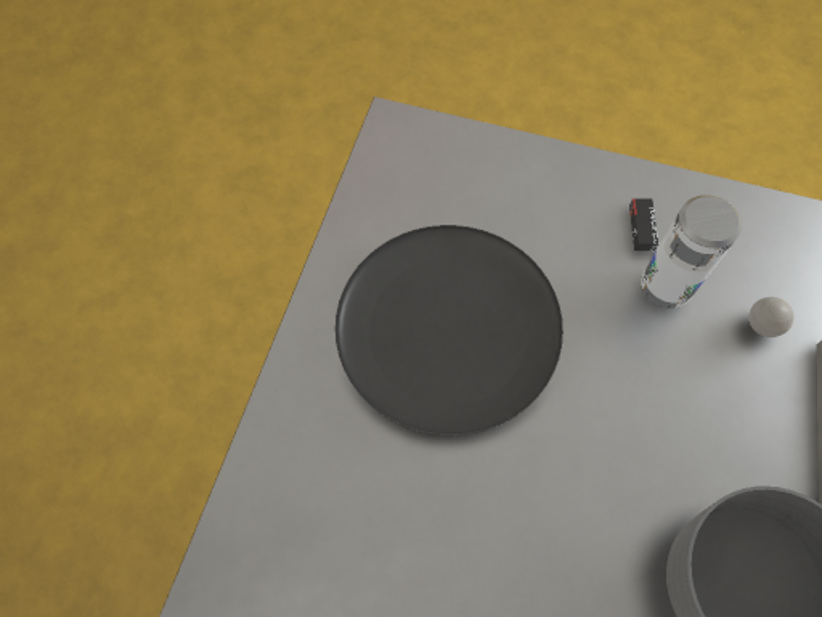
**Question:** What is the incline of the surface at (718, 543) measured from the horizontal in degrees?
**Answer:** 0

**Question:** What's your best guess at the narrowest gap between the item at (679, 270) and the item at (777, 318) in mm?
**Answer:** 54

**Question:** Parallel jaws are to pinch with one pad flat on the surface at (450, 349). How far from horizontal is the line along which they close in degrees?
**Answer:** 90

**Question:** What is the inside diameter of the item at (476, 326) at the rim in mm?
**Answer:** 222

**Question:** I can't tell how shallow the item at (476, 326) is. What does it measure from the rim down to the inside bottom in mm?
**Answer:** 16

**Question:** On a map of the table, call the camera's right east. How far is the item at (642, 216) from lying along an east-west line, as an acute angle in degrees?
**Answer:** 89

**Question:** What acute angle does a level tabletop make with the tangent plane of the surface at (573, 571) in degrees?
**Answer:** 0

